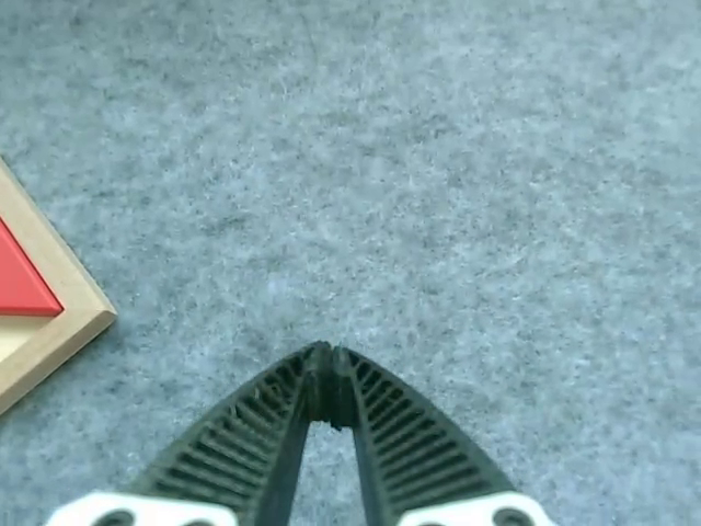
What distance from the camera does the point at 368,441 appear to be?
0.092 metres

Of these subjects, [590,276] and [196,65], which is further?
[196,65]

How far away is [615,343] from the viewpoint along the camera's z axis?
0.148 meters

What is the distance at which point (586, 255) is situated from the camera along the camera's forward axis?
15.8 cm

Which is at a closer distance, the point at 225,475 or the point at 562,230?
the point at 225,475

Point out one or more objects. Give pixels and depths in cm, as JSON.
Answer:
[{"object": "tray", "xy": [61, 316], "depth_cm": 15.6}]

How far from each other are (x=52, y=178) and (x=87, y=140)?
1.9cm

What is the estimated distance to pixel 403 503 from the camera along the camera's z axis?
0.079 metres

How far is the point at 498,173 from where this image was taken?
17.1 centimetres

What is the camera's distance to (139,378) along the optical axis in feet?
0.515

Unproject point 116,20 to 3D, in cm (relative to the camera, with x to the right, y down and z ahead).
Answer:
(-10.5, -10.3, 21.1)

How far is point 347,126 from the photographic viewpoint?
0.183m

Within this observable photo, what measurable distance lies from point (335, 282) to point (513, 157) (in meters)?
0.076

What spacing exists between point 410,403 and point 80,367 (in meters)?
0.116

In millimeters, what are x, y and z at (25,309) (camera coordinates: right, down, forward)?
(-108, 15, 159)

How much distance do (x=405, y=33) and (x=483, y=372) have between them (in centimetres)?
13.3

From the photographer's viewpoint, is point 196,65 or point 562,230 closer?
point 562,230

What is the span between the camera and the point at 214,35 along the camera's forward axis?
203mm
